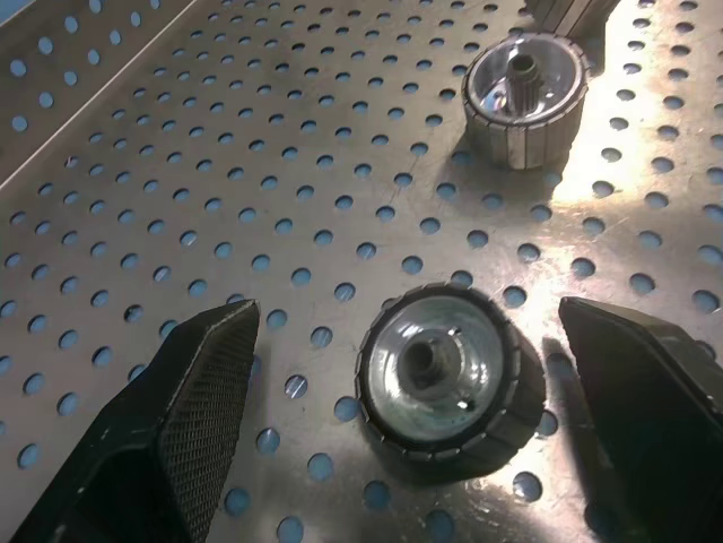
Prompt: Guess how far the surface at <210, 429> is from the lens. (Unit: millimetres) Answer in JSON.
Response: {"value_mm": 74}

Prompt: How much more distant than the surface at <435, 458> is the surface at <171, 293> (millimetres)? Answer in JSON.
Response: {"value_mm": 53}

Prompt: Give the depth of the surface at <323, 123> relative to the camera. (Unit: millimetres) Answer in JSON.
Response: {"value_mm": 179}

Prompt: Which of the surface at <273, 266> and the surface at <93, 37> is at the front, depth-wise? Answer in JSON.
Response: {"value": "surface at <273, 266>"}

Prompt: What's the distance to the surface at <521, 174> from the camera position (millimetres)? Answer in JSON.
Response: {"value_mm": 147}

